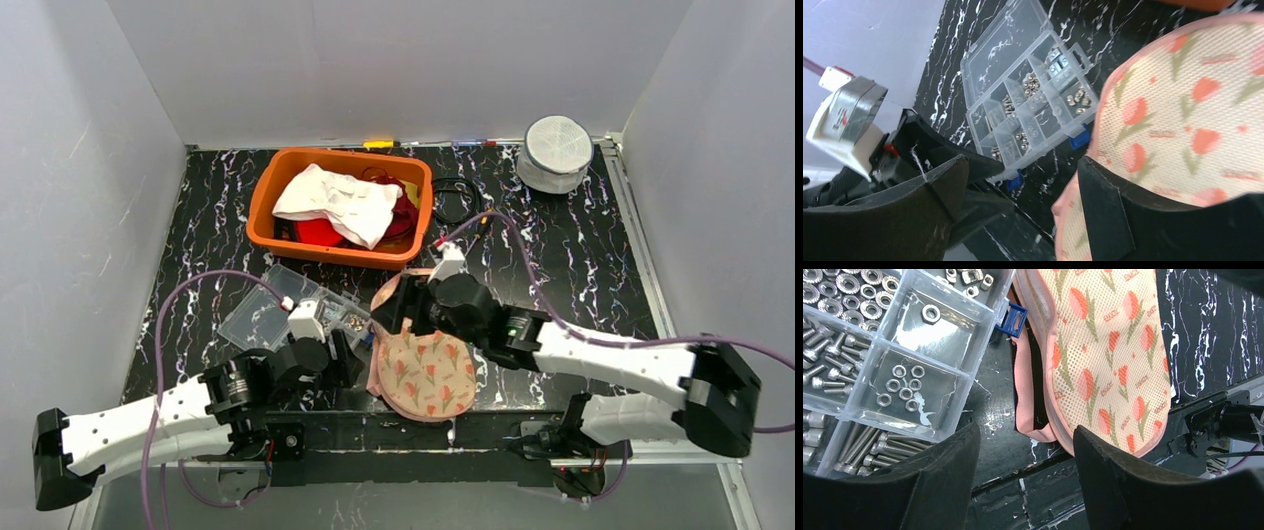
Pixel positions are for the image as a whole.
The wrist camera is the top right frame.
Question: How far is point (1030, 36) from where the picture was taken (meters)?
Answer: Roughly 0.38 meters

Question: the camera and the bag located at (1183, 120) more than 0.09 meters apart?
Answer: Yes

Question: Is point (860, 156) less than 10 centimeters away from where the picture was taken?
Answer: No

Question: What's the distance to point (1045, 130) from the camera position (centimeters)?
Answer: Roughly 34 centimeters

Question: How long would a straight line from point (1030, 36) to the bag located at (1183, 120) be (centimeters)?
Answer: Roughly 26 centimeters

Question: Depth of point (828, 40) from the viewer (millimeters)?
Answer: Roughly 472 millimeters

